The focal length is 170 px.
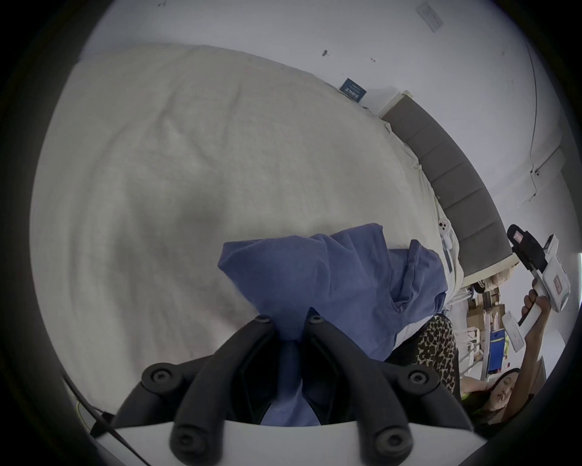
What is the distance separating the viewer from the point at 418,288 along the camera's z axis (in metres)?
0.216

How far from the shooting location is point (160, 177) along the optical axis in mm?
136

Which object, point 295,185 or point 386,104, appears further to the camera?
point 386,104

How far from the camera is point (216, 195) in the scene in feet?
0.535

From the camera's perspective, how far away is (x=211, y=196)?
16.0 cm

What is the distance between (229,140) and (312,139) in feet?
0.550

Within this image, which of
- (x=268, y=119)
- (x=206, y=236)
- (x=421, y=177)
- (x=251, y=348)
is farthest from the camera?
(x=421, y=177)

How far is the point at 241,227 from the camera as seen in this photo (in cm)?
16.4

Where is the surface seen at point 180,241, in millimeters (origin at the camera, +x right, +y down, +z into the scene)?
(-97, 7, 130)

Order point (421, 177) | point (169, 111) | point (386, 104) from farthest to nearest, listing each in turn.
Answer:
point (386, 104) > point (421, 177) > point (169, 111)

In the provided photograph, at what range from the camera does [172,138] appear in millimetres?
156

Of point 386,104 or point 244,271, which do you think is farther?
point 386,104

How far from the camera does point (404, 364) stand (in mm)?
293

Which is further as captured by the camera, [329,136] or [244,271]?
[329,136]

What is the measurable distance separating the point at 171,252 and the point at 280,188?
0.144 meters

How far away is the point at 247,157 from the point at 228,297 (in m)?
0.168

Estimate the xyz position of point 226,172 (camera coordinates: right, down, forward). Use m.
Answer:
(-0.074, -0.069, 0.179)

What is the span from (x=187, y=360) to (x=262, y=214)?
15.8cm

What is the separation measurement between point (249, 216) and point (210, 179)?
0.196 ft

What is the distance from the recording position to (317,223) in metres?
0.217

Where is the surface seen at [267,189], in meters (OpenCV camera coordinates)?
(-0.029, -0.052, 0.199)

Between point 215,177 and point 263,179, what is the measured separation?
59mm

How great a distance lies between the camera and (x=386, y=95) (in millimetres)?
835
